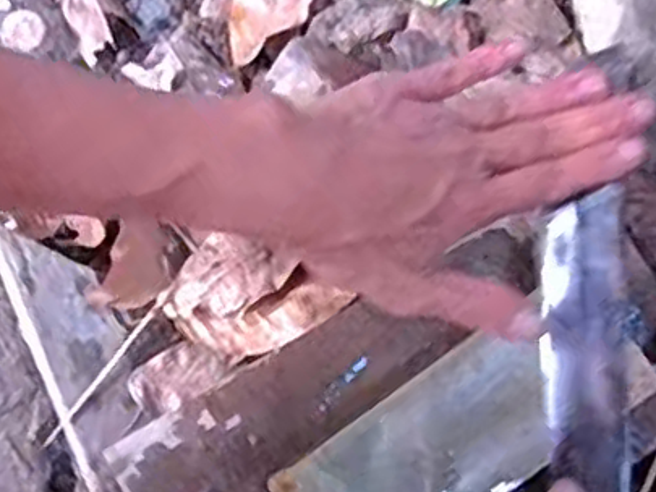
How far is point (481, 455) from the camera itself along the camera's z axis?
42.7cm

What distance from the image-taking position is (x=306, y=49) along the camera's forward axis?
510 millimetres

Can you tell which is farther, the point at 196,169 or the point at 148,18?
the point at 148,18

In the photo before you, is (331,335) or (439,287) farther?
(331,335)

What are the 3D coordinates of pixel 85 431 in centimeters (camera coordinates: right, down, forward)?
(-11.8, 9.0, 47.1)

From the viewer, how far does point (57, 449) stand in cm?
50.0

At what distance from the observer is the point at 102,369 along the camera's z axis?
47.6 centimetres

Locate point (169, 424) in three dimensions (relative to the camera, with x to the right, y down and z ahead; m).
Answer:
(-0.074, 0.083, 0.451)

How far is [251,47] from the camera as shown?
0.535m

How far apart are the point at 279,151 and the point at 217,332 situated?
6.23 inches

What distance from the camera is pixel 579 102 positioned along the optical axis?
0.424 meters

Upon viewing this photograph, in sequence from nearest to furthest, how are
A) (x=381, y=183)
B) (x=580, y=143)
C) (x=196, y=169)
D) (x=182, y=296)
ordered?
(x=196, y=169), (x=381, y=183), (x=580, y=143), (x=182, y=296)

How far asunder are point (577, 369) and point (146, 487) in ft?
0.659

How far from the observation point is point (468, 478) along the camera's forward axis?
16.83 inches

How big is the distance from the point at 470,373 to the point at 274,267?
11.4 cm

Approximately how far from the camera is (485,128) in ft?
1.349

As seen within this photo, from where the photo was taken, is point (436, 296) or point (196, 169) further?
point (436, 296)

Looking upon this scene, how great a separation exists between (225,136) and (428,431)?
16.9cm

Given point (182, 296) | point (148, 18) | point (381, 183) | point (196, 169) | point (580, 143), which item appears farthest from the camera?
point (148, 18)

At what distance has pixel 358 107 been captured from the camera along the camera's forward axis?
39.0 centimetres

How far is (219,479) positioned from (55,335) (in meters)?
0.109

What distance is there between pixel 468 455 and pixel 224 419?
11.2 cm

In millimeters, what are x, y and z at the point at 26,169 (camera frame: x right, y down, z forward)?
(-95, -24, 301)
